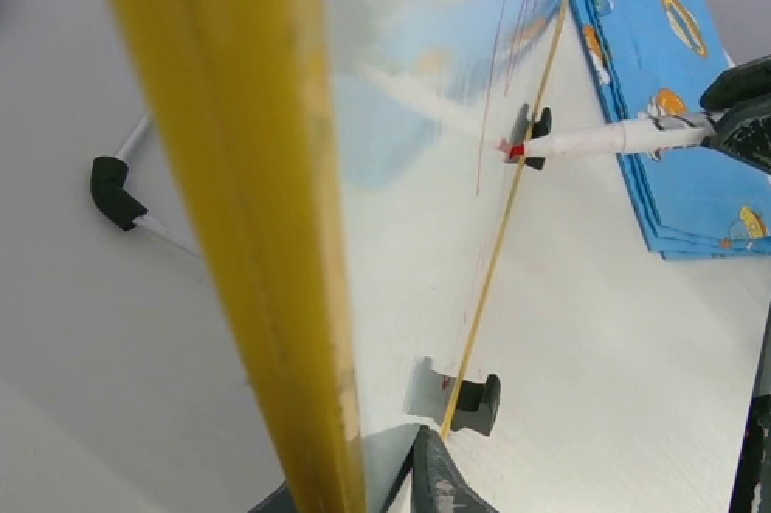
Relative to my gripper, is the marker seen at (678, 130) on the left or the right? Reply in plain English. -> Horizontally, the marker seen at (678, 130) is offset from the gripper to the right.
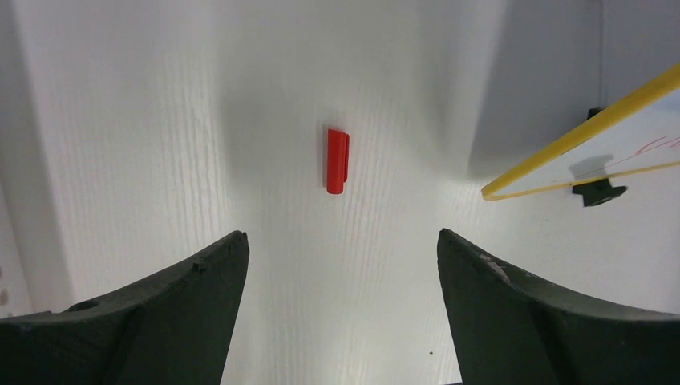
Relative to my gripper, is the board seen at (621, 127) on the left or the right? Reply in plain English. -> Horizontally, the board seen at (621, 127) is offset from the gripper to the right.
